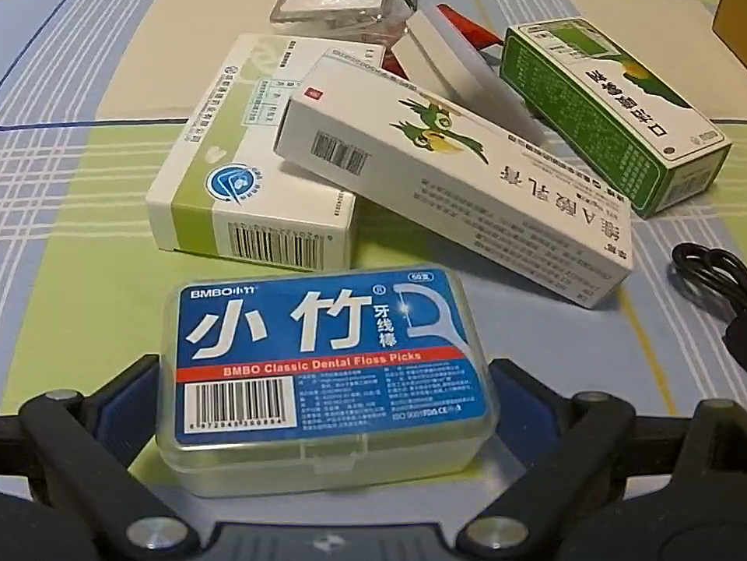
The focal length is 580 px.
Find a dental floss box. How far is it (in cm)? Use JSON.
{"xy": [327, 367], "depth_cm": 13.6}
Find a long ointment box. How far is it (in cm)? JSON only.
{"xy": [457, 190], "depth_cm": 17.8}
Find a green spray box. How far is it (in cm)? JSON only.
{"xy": [611, 110], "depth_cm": 22.6}
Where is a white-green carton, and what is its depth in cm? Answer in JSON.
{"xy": [255, 165], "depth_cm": 20.4}
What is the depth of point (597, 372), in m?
0.173
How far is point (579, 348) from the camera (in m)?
0.180
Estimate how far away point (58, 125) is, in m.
0.262
